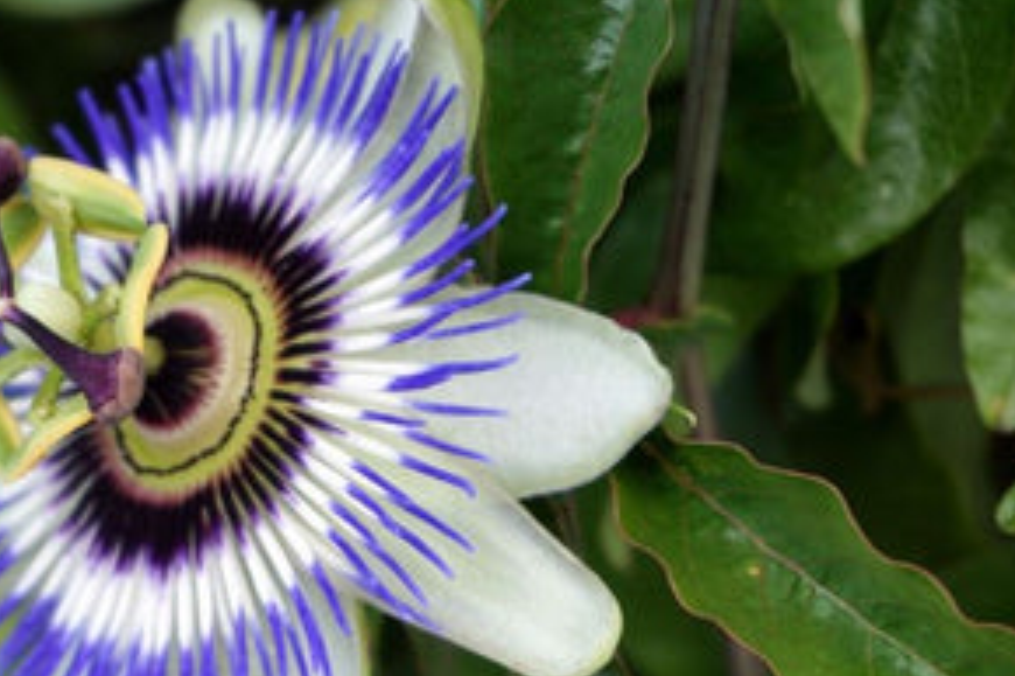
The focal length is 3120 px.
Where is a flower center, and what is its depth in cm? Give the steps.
Position in the image: (201, 376)
Opposite edges: (162, 499), (236, 260)
Apparent size = √((236 − 162)² + (499 − 260)²) = 250 px
True size ≈ 2.4 cm
Depth = focal length × true size ÷ apparent size = 3120 × 2.4 ÷ 250 = 30.0 cm
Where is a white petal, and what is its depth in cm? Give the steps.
Position in the image: (509, 586)
Opposite edges: (383, 471), (603, 663)
Apparent size = √((603 − 383)² + (663 − 471)²) = 292 px
True size ≈ 2.5 cm
Depth = focal length × true size ÷ apparent size = 3120 × 2.5 ÷ 292 = 26.7 cm
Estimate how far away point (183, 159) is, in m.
0.302
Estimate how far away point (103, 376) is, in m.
0.274
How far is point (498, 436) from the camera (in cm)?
26.9
